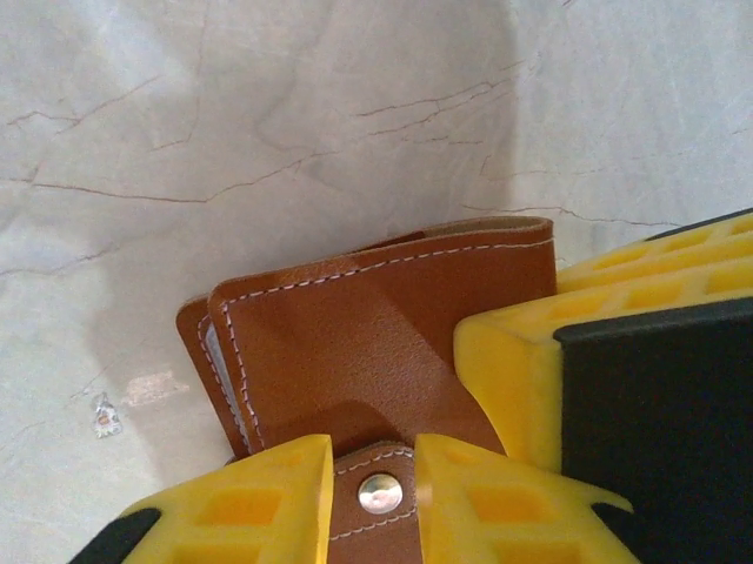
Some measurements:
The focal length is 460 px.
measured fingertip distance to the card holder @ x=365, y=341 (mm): 24
